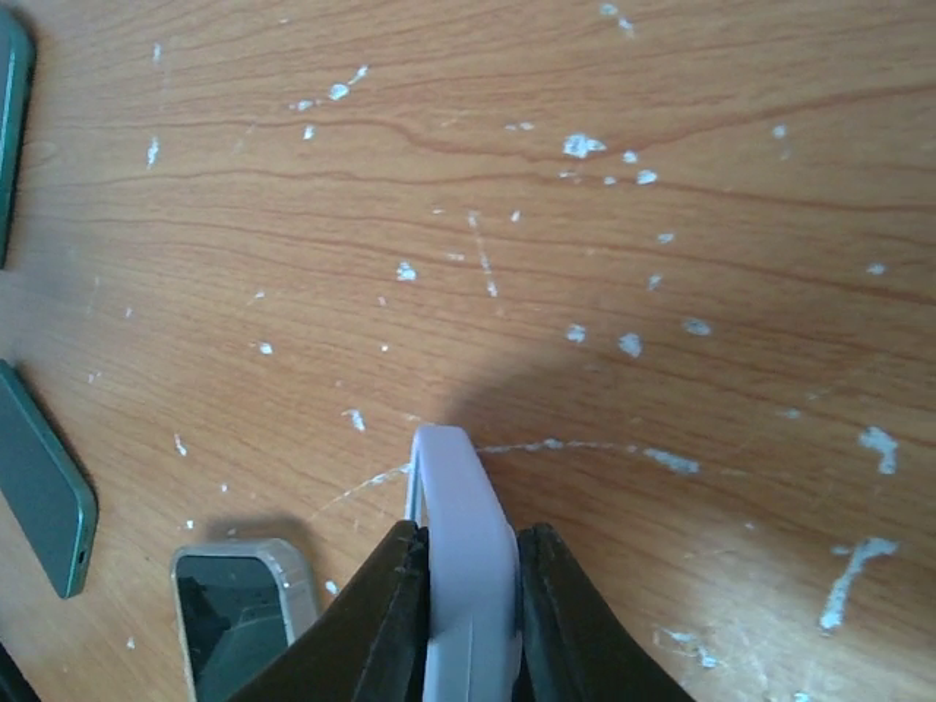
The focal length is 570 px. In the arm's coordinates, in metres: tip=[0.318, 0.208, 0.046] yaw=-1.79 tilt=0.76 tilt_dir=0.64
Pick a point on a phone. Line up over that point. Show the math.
Phone: pixel (44, 486)
Going straight down, the gripper lands at: (577, 492)
Error right in the image ≈ -0.304 m
Error up in the image ≈ -0.043 m
Image right, in the arm's axes = (cos(yaw), sin(yaw)) = (cos(-1.79), sin(-1.79)) = (-0.217, -0.976)
Image up, in the arm's axes = (-sin(yaw), cos(yaw)) = (0.976, -0.217)
Move = error right · image right + error up · image up = -0.304 · (-0.217, -0.976) + (-0.043) · (0.976, -0.217) = (0.024, 0.306) m
New position = tip + move = (0.318, 0.208) + (0.024, 0.306) = (0.342, 0.514) m
Length of the move = √(0.024² + 0.306²) = 0.307 m
Lined up before the move (within 0.02 m)? 0.307 ≥ 0.02, so no
